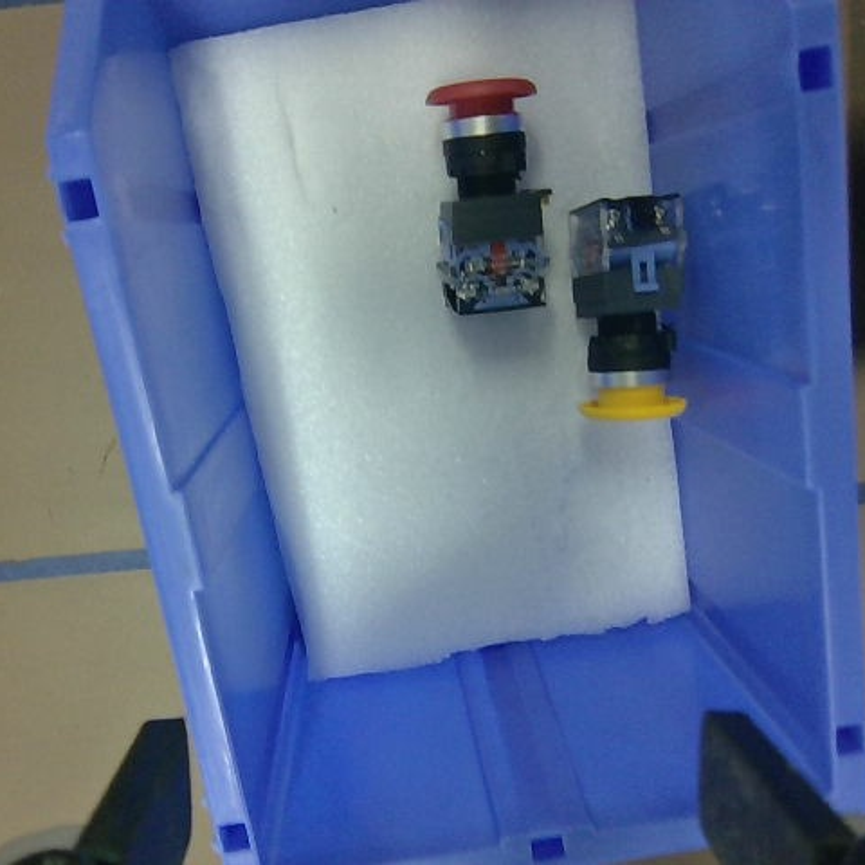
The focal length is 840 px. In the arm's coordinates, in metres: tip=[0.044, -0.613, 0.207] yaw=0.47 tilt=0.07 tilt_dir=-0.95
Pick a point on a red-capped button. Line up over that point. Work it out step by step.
Red-capped button: pixel (494, 94)
Going straight down, the gripper lands at: (401, 498)
Error right in the image ≈ 0.032 m
Error up in the image ≈ 0.146 m
Image right, in the arm's axes = (cos(yaw), sin(yaw)) = (cos(0.47), sin(0.47)) = (0.892, 0.453)
Image up, in the arm's axes = (-sin(yaw), cos(yaw)) = (-0.453, 0.892)
Move = error right * image right + error up * image up = 0.032 * (0.892, 0.453) + 0.146 * (-0.453, 0.892) = (-0.038, 0.145) m
Goal = tip + move = (0.044, -0.613) + (-0.038, 0.145) = (0.006, -0.468) m
Length of the move = sqrt((-0.038)^2 + 0.145^2) = 0.150 m
Lined up already (within 0.02 m)? 0.150 >= 0.02, so no
